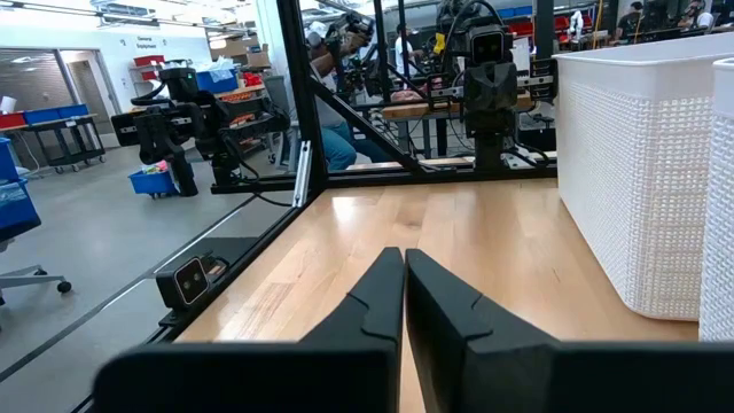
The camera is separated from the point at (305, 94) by 730 mm.
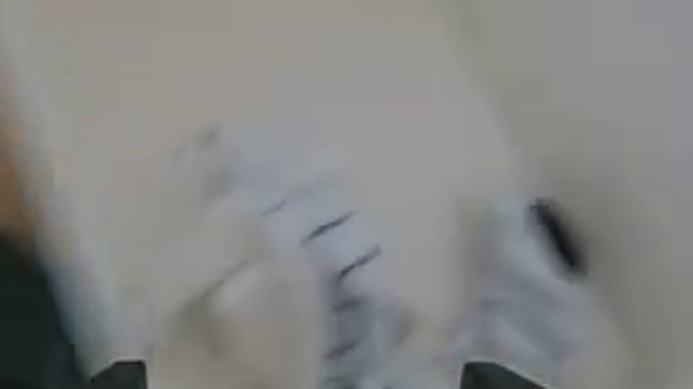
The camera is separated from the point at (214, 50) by 463 mm.
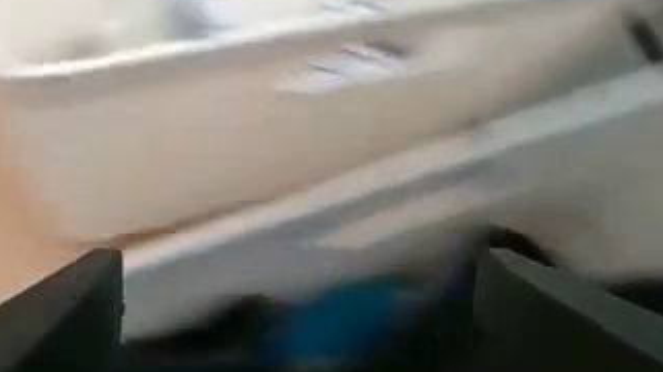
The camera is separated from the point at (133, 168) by 270 mm.
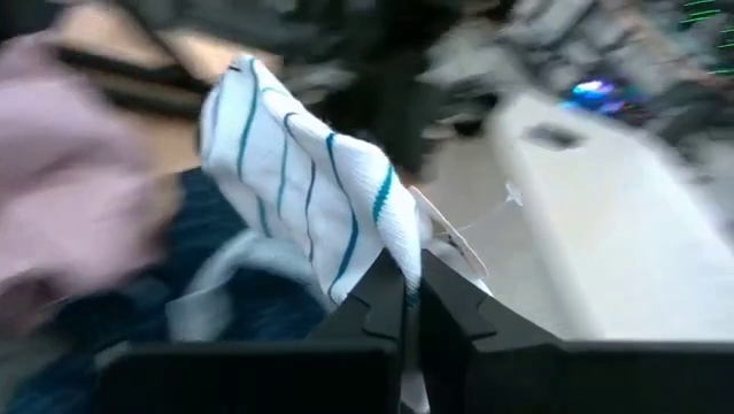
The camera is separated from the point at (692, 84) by 2695 mm.
